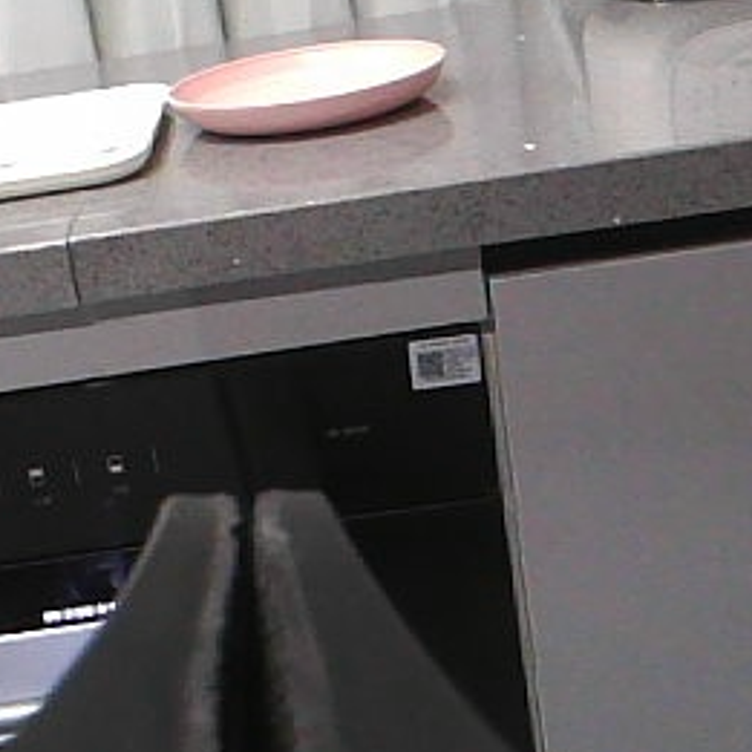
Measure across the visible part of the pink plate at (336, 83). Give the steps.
Real size ≈ 18.9 cm
Opposite edges: (173, 111), (440, 66)
Size in pixels = √((440 - 173)² + (111 - 66)²) = 271 px
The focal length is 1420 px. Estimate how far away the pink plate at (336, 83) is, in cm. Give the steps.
Distance from the camera = focal length × real size / size in pixels = 1420 × 18.9 / 271 = 99.0 cm
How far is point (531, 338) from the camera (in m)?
0.816
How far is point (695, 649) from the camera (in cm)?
87.6
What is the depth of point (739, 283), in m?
0.806
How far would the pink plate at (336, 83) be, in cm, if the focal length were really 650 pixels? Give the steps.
Distance from the camera = focal length × real size / size in pixels = 650 × 18.9 / 271 = 45.3 cm
